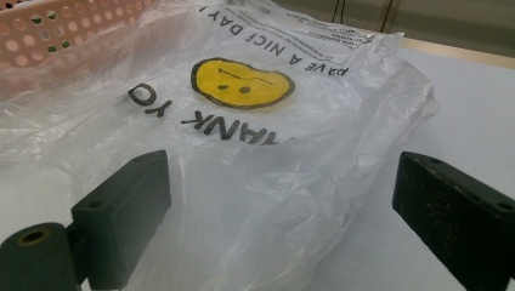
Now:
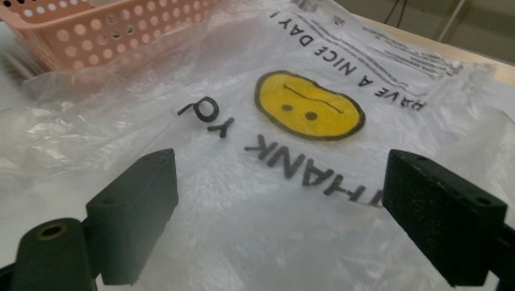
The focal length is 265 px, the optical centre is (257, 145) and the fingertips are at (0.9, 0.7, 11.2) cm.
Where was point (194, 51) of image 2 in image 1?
[129, 48]
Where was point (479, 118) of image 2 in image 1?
[390, 72]
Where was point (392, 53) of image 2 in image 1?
[316, 33]
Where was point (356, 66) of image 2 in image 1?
[284, 46]
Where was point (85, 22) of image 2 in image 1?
[8, 22]
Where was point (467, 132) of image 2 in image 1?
[382, 85]
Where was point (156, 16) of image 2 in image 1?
[87, 18]
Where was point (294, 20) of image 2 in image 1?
[222, 12]
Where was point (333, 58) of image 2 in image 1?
[263, 42]
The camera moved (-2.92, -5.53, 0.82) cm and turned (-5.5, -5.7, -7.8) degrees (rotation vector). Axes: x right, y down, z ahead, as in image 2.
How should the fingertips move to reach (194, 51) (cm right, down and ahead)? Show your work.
Match in image 1: (129, 48)
Lens distortion: small
Without the rotation = (129, 48) rotated by (5.5, 5.7, 7.8) degrees = (171, 8)
Shift in y = 8 - 51 = -43 px
Pixels from centre = 8 - 145 = -137 px
Depth = (focal length × move down - pixels from centre × move ahead) / shift = (265 × (-5.53) - (-137) × 0.82) / (-43) = (-1465.45 - (-112.34)) / (-43) = -1353.11 / (-43) = 31.5 cm
Right of the camera = (x - centre x) × depth / focal length = (194 - 257) × 31.5 / 265 = -7.5 cm
Down from the camera = (y - centre y) × depth / focal length = (51 - 145) × 31.5 / 265 = -11.2 cm
From the fingertips = (right, down, depth) - fingertips = (-7.5, -11.2, 31.5) - (0.9, 0.7, 11.2) = (-8.4, -11.9, 20.3) cm
Between the fingers? no
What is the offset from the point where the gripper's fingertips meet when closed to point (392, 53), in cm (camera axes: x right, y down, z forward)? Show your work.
Match in image 1: (316, 33)
Lens distortion: small
Without the rotation = (316, 33) rotated by (5.5, 5.7, 7.8) degrees = (366, 9)
Shift in y = 9 - 53 = -44 px
Pixels from centre = 9 - 145 = -136 px
Depth = (focal length × move down - pixels from centre × move ahead) / shift = (265 × (-5.53) - (-136) × 0.82) / (-44) = (-1465.45 - (-111.52)) / (-44) = -1353.93 / (-44) = 30.8 cm
Right of the camera ≈ 15.9 cm
Down from the camera ≈ -10.8 cm
From the fingertips = (right, down, depth) - fingertips = (15.9, -10.8, 30.8) - (0.9, 0.7, 11.2) = (15.0, -11.5, 19.6) cm
Between the fingers? no
